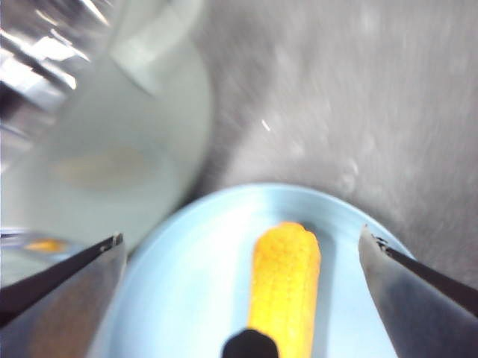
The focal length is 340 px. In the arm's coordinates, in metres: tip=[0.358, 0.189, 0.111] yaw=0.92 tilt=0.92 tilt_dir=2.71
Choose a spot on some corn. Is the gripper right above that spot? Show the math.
Corn: at (286, 265)
Going straight down, the gripper lands at: (273, 278)
Gap right in the picture ≈ 0.007 m
Gap up in the picture ≈ 0.007 m
Picture right, in the arm's axes = (cos(yaw), sin(yaw)) = (cos(0.92), sin(0.92)) = (0.606, 0.796)
Picture up, in the arm's axes = (-sin(yaw), cos(yaw)) = (-0.796, 0.606)
Move = gap right × picture right + gap up × picture up = 0.007 × (0.606, 0.796) + 0.007 × (-0.796, 0.606) = (-0.001, 0.010) m
Target = tip + move = (0.358, 0.189) + (-0.001, 0.010) = (0.357, 0.199) m
Length of the move = √((-0.001)² + 0.010²) = 0.010 m
Lined up (within 0.02 m)? 0.010 < 0.02, so yes
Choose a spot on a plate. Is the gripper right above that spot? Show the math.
Plate: at (181, 302)
Going straight down, the gripper lands at: (273, 278)
Gap right in the picture ≈ -0.071 m
Gap up in the picture ≈ -0.004 m
Picture right, in the arm's axes = (cos(yaw), sin(yaw)) = (cos(0.92), sin(0.92)) = (0.606, 0.796)
Picture up, in the arm's axes = (-sin(yaw), cos(yaw)) = (-0.796, 0.606)
Move = gap right × picture right + gap up × picture up = -0.071 × (0.606, 0.796) + (-0.004) × (-0.796, 0.606) = (-0.040, -0.059) m
Target = tip + move = (0.358, 0.189) + (-0.040, -0.059) = (0.318, 0.130) m
Length of the move = √((-0.040)² + (-0.059)²) = 0.071 m
Lined up (within 0.02 m)? 0.071 ≥ 0.02, so no
